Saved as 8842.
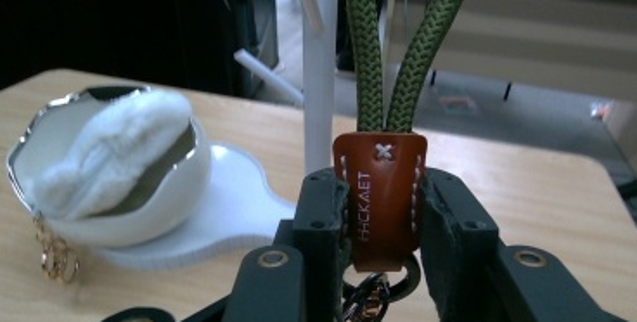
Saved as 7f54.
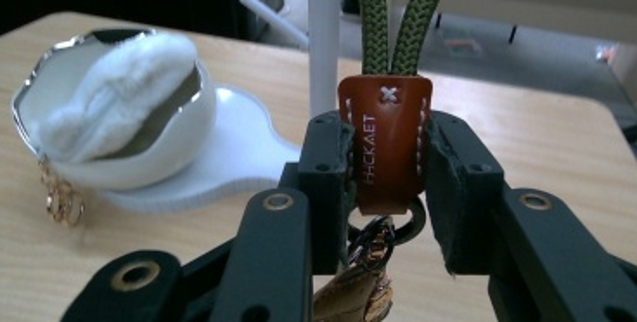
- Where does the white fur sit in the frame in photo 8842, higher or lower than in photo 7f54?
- Lower.
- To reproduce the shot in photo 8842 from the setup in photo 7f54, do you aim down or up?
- Up.
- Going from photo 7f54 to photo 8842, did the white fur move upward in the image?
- No.
